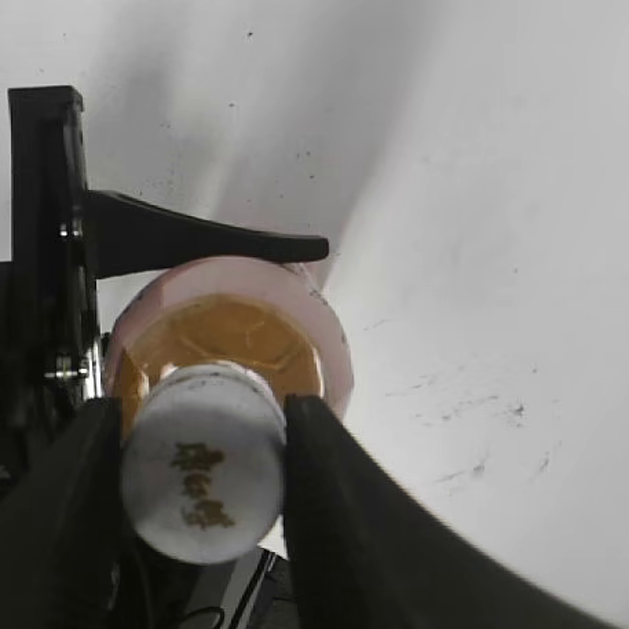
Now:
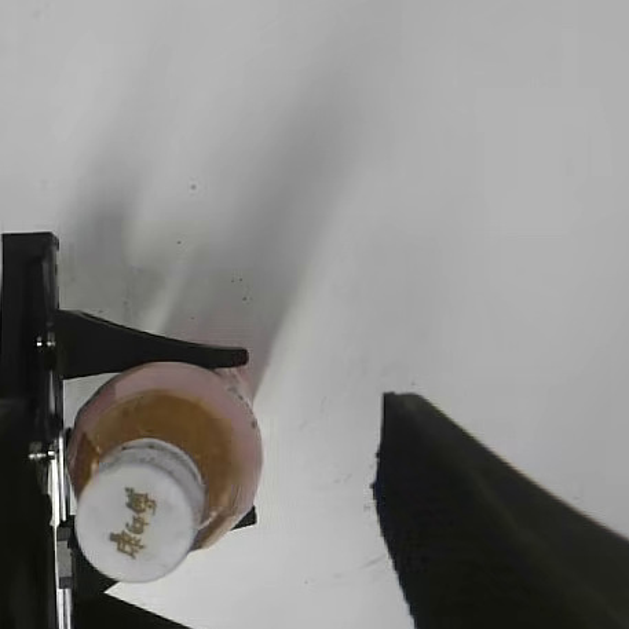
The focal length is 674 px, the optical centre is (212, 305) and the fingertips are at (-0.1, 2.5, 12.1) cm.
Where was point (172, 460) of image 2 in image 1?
[244, 391]
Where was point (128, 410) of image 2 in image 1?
[182, 321]
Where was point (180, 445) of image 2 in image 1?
[252, 369]
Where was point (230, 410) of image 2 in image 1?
[314, 320]
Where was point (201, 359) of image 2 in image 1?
[269, 252]
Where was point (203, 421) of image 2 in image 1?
[279, 339]
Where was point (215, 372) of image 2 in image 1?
[288, 268]
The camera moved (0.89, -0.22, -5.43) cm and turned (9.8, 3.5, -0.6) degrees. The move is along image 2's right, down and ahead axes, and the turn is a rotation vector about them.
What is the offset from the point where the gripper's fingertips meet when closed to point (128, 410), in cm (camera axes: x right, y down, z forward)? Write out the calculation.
Same point in image 1: (182, 321)
Lens distortion: small
With the camera's turn undone = (182, 321) rotated by (-9.8, -3.5, 0.6) degrees = (139, 438)
Disparity in y = 438 - 410 = 28 px
Pixels from centre = 438 - 305 = 133 px
Depth = (focal length × move down - pixels from centre × move ahead) / disparity = (674 × (-0.22) - 133 × (-5.43)) / 28 = (-148.28 - (-722.19)) / 28 = 573.91 / 28 = 20.5 cm
Right of the camera = (x - centre x) × depth / focal length = (128 - 212) × 20.5 / 674 = -2.6 cm
Down from the camera = (y - centre y) × depth / focal length = (410 - 305) × 20.5 / 674 = 3.2 cm
From the fingertips = (right, down, depth) - fingertips = (-2.6, 3.2, 20.5) - (-0.1, 2.5, 12.1) = (-2.5, 0.7, 8.4) cm
If I closed now, would that point be between the fingertips? no
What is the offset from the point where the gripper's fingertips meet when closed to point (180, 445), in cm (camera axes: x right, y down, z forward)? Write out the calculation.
Same point in image 1: (252, 369)
Lens distortion: small
With the camera's turn undone = (252, 369) rotated by (-9.8, -3.5, 0.6) degrees = (210, 488)
Disparity in y = 488 - 445 = 43 px
Pixels from centre = 488 - 305 = 183 px
Depth = (focal length × move down - pixels from centre × move ahead) / disparity = (674 × (-0.22) - 183 × (-5.43)) / 43 = (-148.28 - (-993.69)) / 43 = 845.41 / 43 = 19.7 cm
Right of the camera = (x - centre x) × depth / focal length = (180 - 212) × 19.7 / 674 = -0.9 cm
Down from the camera = (y - centre y) × depth / focal length = (445 - 305) × 19.7 / 674 = 4.1 cm
From the fingertips = (right, down, depth) - fingertips = (-0.9, 4.1, 19.7) - (-0.1, 2.5, 12.1) = (-0.8, 1.6, 7.6) cm
If I closed now, would that point be between the fingertips? no
